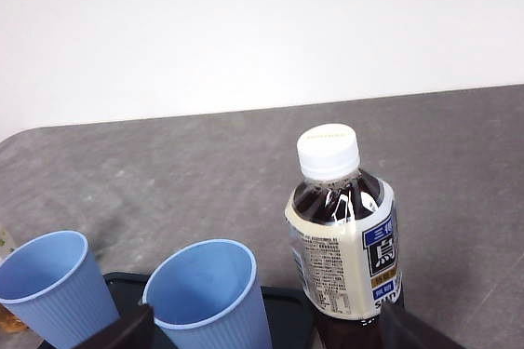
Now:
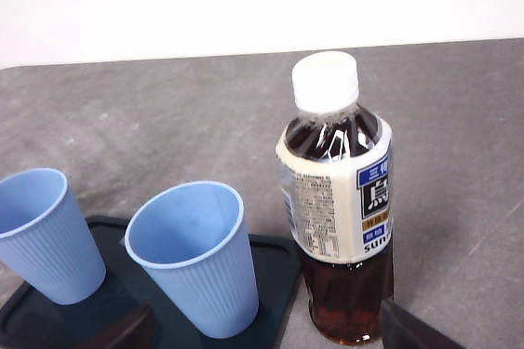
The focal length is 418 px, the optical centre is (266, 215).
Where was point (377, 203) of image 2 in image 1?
[384, 261]
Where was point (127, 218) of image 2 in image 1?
[143, 273]
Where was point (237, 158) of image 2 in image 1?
[249, 210]
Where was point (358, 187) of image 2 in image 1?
[365, 247]
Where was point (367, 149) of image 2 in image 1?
[371, 211]
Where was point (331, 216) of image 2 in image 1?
[341, 275]
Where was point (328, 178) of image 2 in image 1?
[335, 239]
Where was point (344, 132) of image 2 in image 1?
[348, 196]
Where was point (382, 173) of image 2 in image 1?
[387, 233]
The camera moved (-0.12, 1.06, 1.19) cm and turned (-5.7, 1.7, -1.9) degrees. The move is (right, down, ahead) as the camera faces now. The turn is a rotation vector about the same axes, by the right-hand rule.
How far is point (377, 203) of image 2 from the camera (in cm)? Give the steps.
Match in image 1: (384, 261)
Lens distortion: small
Corrected for the turn = (384, 261) rotated by (5.7, -1.7, 1.9) degrees = (369, 223)
Parallax in y = 223 − 203 = 20 px
Pixels from centre = 223 − 215 = 8 px
Depth = (focal length × move down − pixels from centre × move ahead) / parallax = (418 × 1.06 − 8 × 1.19) / 20 = (443.08 − 9.52) / 20 = 433.56 / 20 = 21.7 cm
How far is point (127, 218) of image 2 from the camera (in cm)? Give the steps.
Match in image 1: (143, 273)
Lens distortion: small
Corrected for the turn = (143, 273) rotated by (5.7, -1.7, 1.9) degrees = (129, 227)
Parallax in y = 227 − 218 = 9 px, too small to triangulate
Depth ≈ 46.5 cm
